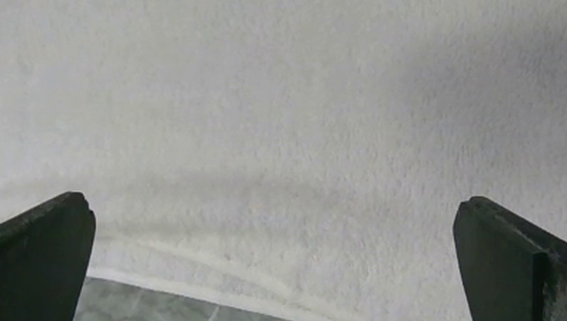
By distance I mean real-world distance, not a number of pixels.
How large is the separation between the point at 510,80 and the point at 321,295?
10.3cm

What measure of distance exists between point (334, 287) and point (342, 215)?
0.087 ft

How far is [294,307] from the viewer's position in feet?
0.793

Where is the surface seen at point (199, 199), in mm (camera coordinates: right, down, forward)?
(-36, 17, 269)

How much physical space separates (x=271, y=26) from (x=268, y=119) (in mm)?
39

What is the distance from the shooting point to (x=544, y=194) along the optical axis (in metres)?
0.191

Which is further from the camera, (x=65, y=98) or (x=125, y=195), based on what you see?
(x=65, y=98)

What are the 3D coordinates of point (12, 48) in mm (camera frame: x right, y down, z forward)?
(-156, -65, 356)

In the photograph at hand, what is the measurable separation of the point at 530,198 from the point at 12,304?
150 mm

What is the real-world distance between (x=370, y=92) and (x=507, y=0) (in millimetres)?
57

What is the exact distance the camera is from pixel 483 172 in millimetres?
202

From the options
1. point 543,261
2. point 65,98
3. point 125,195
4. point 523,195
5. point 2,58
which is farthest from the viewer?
point 2,58

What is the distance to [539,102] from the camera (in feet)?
0.633

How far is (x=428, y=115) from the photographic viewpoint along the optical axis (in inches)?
8.42

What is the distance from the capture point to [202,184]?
0.268 meters

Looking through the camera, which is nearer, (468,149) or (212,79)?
(468,149)

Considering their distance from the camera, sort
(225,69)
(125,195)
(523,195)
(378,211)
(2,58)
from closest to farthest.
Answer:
(523,195) < (378,211) < (225,69) < (125,195) < (2,58)

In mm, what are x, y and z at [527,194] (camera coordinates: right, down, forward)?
(77, 10, 194)

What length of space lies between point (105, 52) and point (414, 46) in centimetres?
16.5

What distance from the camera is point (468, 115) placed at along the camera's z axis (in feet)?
0.675

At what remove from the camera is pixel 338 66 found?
236mm

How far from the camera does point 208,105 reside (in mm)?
271

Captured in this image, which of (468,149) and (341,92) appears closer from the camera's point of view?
(468,149)
